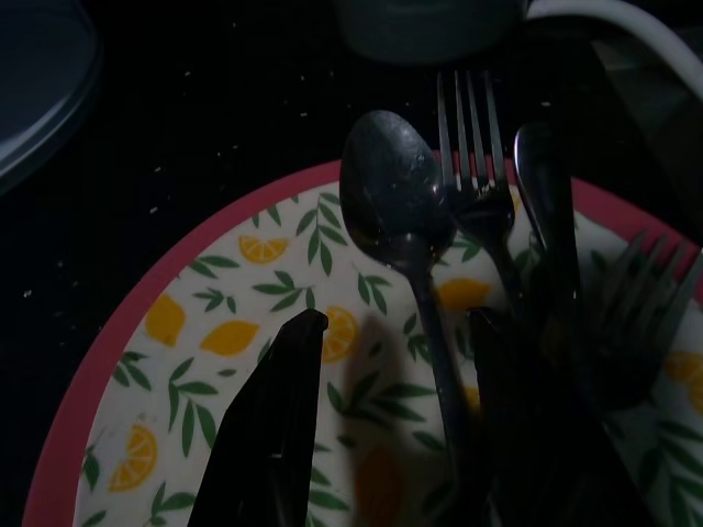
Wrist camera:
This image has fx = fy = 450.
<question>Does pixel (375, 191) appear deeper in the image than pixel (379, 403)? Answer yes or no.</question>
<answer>yes</answer>
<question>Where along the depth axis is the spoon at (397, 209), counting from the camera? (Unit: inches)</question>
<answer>Maybe 6 in.</answer>
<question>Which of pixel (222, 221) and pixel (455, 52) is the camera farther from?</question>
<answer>pixel (455, 52)</answer>
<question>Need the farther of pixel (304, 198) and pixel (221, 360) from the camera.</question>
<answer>Pixel (304, 198) sits farther back.</answer>
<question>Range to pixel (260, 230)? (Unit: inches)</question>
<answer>Somewhere near 7 in.</answer>
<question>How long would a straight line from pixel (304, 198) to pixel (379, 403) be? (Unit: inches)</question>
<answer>It's about 3 in.</answer>
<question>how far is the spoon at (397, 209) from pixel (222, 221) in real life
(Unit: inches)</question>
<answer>3 in or so.</answer>
